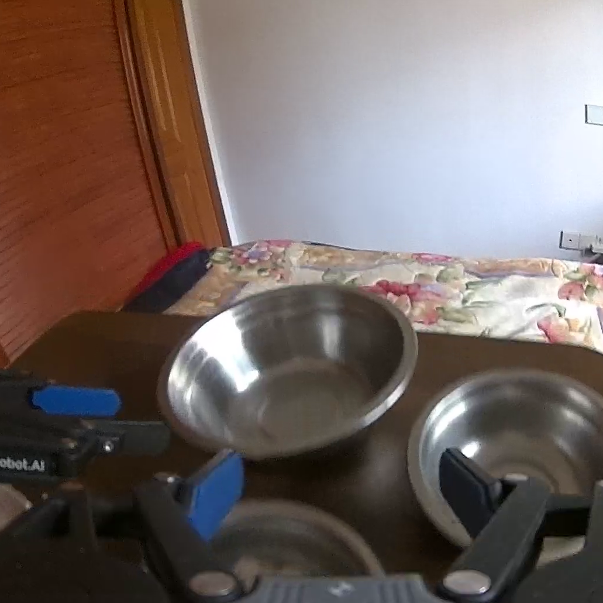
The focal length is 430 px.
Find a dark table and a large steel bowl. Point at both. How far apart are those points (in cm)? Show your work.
Dark table: pixel (486, 352), depth ~ 32.8 cm
Large steel bowl: pixel (280, 369), depth ~ 32.7 cm
Gap across the image ~ 16.2 cm
Depth gap = 32.8 - 32.7 = 0.1 cm
Total distance = sqrt(gap across the image**2 + depth gap**2) = sqrt(16.2**2 + 0.1**2) = 16.2 cm
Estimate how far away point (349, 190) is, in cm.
195.0
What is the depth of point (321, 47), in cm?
153.8
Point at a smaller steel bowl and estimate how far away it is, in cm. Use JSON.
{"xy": [521, 439], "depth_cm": 23.9}
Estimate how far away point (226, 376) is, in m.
0.310
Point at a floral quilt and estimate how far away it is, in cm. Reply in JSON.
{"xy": [514, 287], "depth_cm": 105.9}
